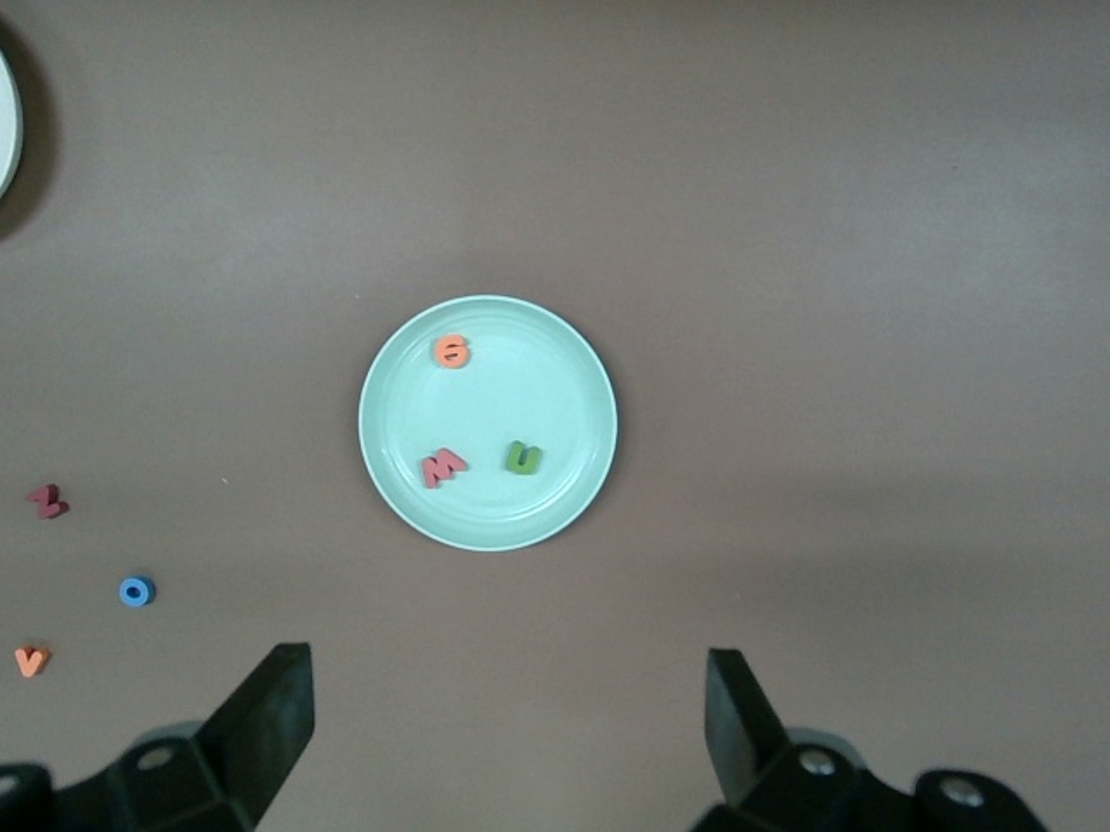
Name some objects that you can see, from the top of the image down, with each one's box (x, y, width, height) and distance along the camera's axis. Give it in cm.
1. turquoise plate: [359, 295, 258, 256], 53.3 cm
2. orange letter: [434, 335, 36, 34], 52.2 cm
3. orange letter: [16, 647, 34, 31], 56.9 cm

